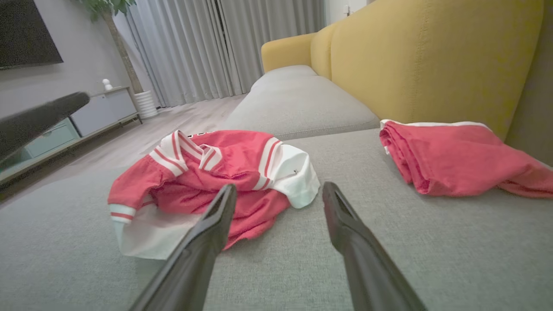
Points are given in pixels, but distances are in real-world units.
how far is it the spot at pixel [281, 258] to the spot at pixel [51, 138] 97.1 inches
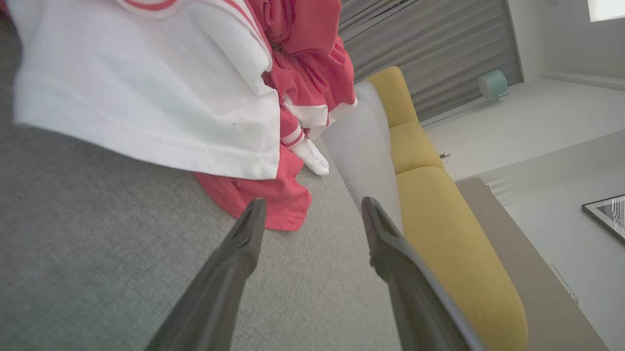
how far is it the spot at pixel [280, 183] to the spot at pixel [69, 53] 4.8 inches
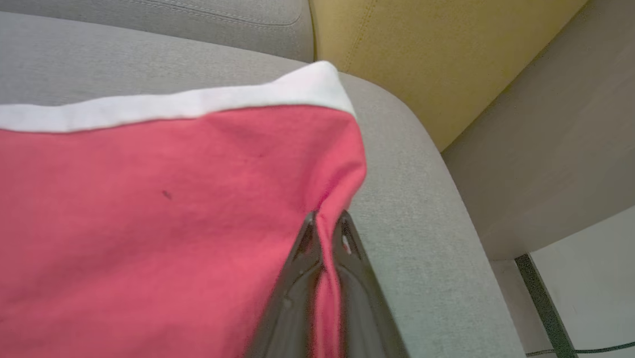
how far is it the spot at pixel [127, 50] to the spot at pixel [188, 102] 4.2 inches
